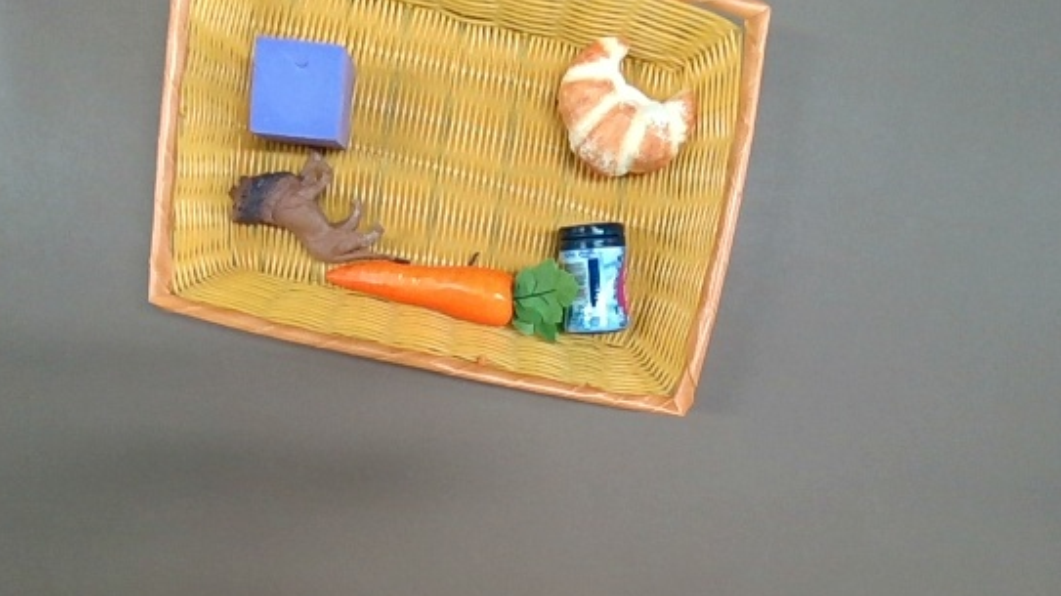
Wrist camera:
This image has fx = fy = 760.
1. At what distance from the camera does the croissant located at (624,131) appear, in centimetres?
It's 52.5 cm away.
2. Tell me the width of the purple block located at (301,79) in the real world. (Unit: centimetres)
6.5 cm, roughly.
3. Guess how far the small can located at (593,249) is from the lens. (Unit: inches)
The depth is 21.3 in.
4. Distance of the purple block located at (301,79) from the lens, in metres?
About 0.507 m.
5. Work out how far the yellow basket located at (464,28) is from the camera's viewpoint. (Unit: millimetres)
560 mm.
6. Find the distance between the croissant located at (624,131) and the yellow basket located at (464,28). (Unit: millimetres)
Straight line: 147 mm.
